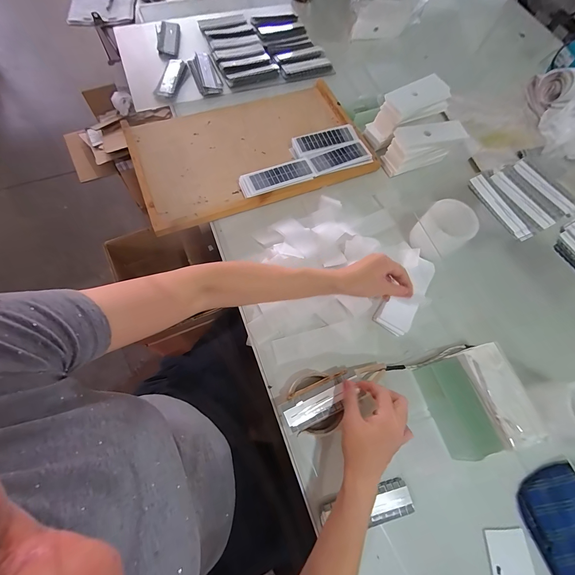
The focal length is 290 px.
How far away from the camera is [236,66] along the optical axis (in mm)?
769

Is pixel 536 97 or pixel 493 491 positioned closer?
pixel 493 491

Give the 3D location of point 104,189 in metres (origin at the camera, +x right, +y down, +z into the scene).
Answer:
(-0.984, -0.525, 1.555)

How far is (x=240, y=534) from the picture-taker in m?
0.705

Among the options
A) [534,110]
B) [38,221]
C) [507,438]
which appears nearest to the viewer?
[507,438]

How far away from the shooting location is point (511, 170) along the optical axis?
0.558m

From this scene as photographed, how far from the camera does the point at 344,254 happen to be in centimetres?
55.2

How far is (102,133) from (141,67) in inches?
9.48

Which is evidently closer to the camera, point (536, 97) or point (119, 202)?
point (536, 97)

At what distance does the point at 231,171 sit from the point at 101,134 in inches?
24.96

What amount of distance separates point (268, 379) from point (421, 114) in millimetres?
650

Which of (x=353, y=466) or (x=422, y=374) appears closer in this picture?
(x=353, y=466)

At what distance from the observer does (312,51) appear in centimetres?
81.9

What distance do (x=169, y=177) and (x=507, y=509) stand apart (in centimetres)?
81.7

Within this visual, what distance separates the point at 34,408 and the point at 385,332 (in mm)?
482

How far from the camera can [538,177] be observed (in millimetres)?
575

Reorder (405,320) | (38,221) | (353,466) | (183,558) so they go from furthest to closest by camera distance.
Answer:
(38,221), (405,320), (353,466), (183,558)

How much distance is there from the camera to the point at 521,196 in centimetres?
54.4

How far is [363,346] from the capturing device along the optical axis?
513 mm

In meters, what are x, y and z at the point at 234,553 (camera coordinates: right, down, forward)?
(-0.125, 0.628, 0.684)

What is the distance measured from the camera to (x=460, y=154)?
694 mm

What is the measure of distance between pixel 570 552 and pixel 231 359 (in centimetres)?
60.6

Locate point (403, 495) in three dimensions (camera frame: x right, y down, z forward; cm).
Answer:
(17.1, 30.6, 43.0)
